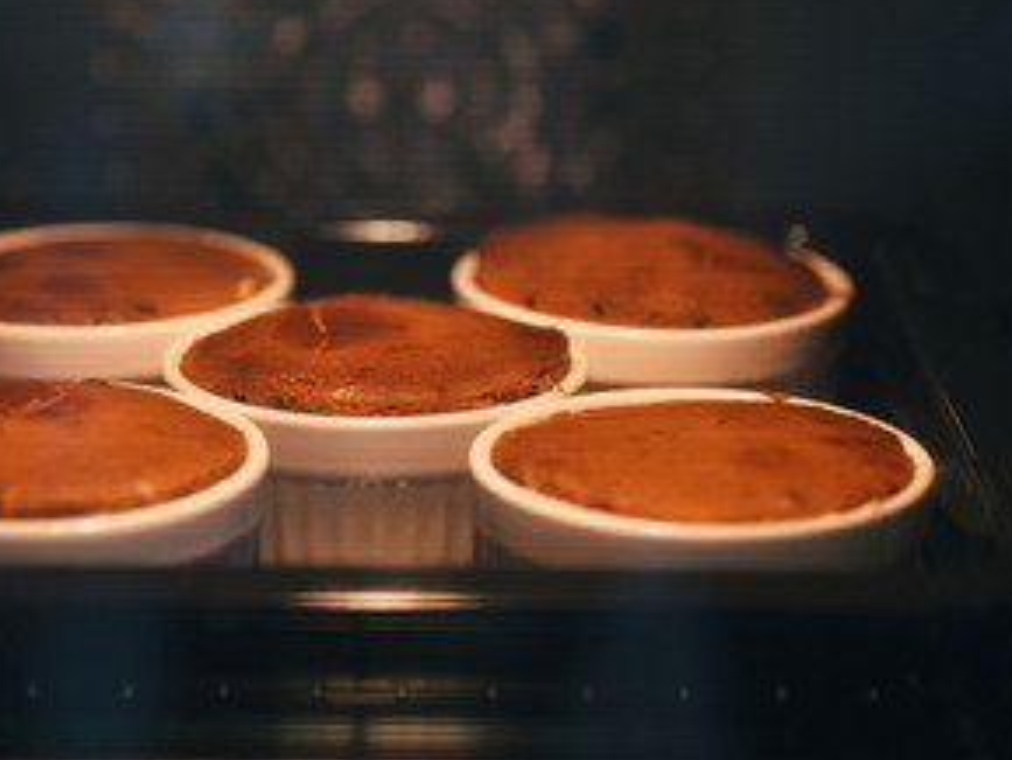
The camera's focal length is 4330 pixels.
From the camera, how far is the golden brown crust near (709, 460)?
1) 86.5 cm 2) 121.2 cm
1)

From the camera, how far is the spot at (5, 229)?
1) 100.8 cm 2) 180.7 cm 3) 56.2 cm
1)

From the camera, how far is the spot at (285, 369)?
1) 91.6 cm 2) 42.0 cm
1)

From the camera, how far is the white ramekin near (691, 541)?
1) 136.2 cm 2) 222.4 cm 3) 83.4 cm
3)

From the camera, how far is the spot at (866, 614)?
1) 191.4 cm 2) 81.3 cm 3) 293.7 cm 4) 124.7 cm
2)

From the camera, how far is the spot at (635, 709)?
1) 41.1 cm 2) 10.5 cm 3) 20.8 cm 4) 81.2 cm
4)

